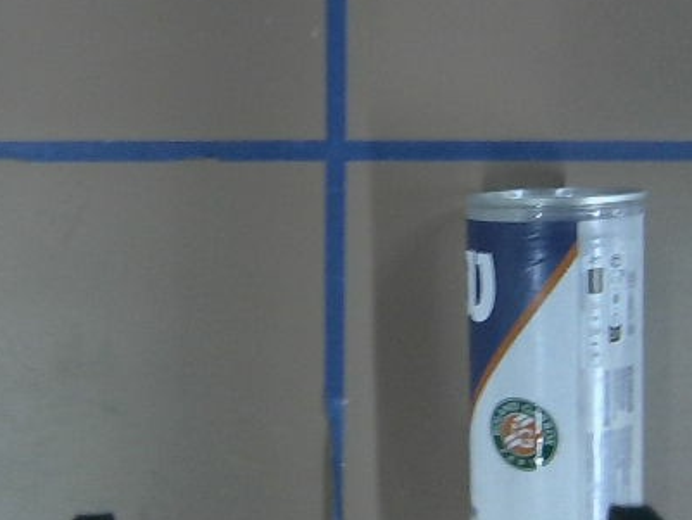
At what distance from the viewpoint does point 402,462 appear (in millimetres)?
405

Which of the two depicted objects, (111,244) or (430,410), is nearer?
(111,244)

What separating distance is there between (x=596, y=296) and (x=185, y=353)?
18.9 cm

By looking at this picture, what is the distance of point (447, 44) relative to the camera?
1.260 ft

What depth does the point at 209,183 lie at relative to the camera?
37.9cm

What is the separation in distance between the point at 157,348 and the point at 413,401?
0.421ft

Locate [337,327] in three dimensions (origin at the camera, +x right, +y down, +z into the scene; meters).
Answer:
(-0.004, 0.033, 0.394)

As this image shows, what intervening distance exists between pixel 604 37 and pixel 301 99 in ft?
0.491

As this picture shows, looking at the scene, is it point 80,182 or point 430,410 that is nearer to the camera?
point 80,182

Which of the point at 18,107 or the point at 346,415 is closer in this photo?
the point at 18,107

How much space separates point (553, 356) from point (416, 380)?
0.085m

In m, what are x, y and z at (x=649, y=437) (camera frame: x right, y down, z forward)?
(0.153, 0.090, 0.418)

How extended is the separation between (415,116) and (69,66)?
0.540 ft

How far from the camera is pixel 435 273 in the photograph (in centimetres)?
39.6

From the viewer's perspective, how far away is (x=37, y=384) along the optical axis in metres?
0.380

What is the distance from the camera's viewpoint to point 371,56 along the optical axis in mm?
381

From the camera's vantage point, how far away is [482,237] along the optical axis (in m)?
0.345

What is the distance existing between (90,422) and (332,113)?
0.190 meters

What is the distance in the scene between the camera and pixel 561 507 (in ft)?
1.127

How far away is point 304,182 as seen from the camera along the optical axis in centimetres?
38.4

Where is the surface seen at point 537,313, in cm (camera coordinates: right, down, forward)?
(7.8, 2.2, 33.5)
